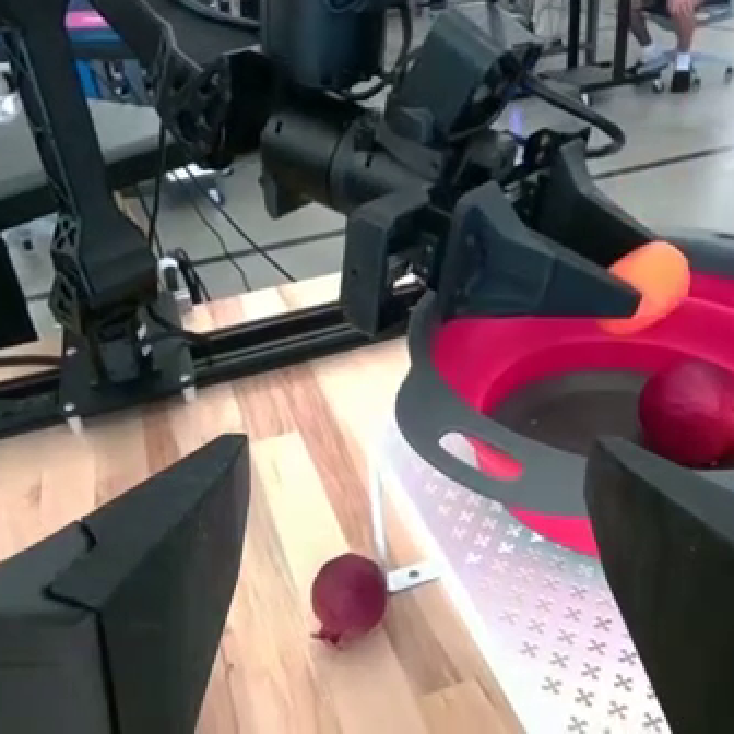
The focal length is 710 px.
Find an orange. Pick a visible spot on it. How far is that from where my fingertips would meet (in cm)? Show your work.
Where the fingertips would meet: at (420, 461), depth ≈ 10.9 cm
Orange: at (647, 278), depth ≈ 30.5 cm
Forward = object depth − fingertip depth = 30.5 − 10.9 = 19.6 cm
Right of the fingertips ≈ 11.8 cm
Down from the fingertips ≈ -4.6 cm
Distance = √(forward² + right² + down²) = √(19.6² + 11.8² + (-4.6)²) = 23.3 cm
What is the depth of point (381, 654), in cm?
43.0
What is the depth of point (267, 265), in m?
2.989
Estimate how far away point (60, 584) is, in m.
0.061
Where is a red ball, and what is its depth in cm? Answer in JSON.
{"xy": [708, 411], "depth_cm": 32.9}
